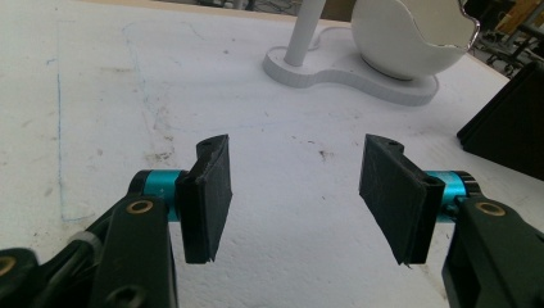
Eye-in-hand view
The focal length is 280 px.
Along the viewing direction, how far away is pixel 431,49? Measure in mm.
278 millimeters
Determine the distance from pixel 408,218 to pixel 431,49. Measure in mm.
265 millimeters
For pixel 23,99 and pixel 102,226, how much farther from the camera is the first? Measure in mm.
114 millimeters
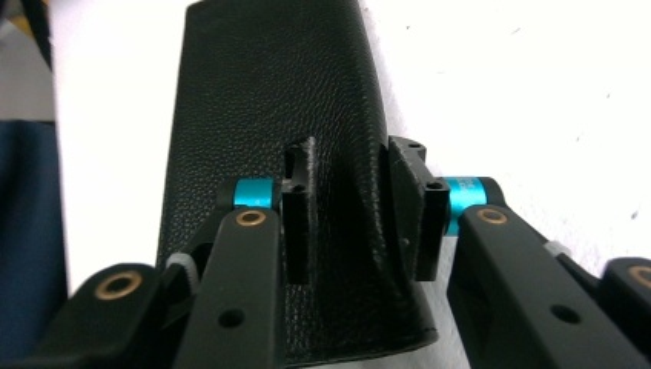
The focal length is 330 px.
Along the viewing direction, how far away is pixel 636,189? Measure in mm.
96 millimeters
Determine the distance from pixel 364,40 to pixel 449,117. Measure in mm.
52 millimeters
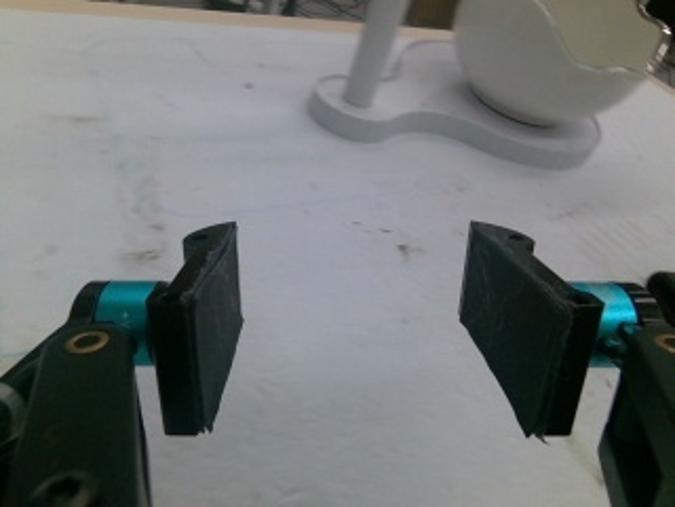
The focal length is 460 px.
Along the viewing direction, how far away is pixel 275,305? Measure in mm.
183 millimeters
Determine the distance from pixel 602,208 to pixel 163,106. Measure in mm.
286 millimeters
